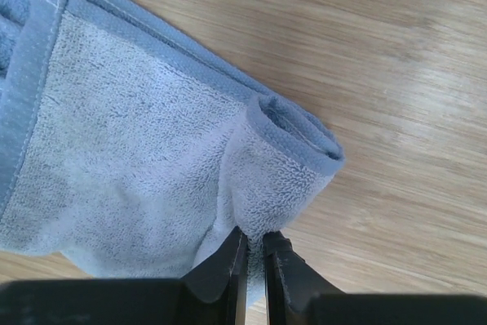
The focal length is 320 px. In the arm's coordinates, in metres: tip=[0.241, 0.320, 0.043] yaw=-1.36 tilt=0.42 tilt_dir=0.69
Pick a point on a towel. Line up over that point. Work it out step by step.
Towel: at (142, 147)
Where the gripper would land: (256, 234)
Error right in the image ≈ -0.064 m
Error up in the image ≈ 0.031 m
Image right, in the arm's axes = (cos(yaw), sin(yaw)) = (cos(-1.36), sin(-1.36)) = (0.209, -0.978)
Image up, in the arm's axes = (-sin(yaw), cos(yaw)) = (0.978, 0.209)
Move = error right × image right + error up × image up = -0.064 × (0.209, -0.978) + 0.031 × (0.978, 0.209) = (0.017, 0.069) m
New position = tip + move = (0.241, 0.320) + (0.017, 0.069) = (0.258, 0.389) m
Distance to move = √(0.017² + 0.069²) = 0.071 m
Lined up to begin with (within 0.02 m)? 0.071 ≥ 0.02, so no
